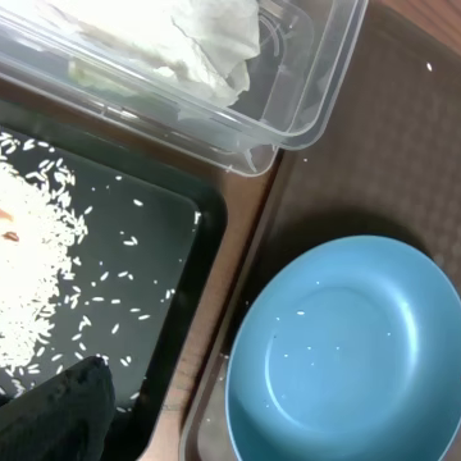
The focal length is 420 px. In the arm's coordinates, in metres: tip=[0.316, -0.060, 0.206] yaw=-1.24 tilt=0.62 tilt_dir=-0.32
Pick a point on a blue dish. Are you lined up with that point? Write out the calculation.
Blue dish: pixel (352, 347)
Where the gripper would land if lowered straight down: (164, 284)
Error right in the picture: about 0.148 m
Error up in the picture: about -0.054 m
Picture right, in the arm's axes = (cos(yaw), sin(yaw)) = (cos(-1.24), sin(-1.24)) = (0.325, -0.946)
Picture up, in the arm's axes = (-sin(yaw), cos(yaw)) = (0.946, 0.325)
Move = error right * picture right + error up * picture up = 0.148 * (0.325, -0.946) + (-0.054) * (0.946, 0.325) = (-0.003, -0.158) m
Target = tip + move = (0.316, -0.060) + (-0.003, -0.158) = (0.313, -0.218) m
Length of the move = sqrt((-0.003)^2 + (-0.158)^2) = 0.158 m
Lined up (within 0.02 m)? 0.158 >= 0.02, so no
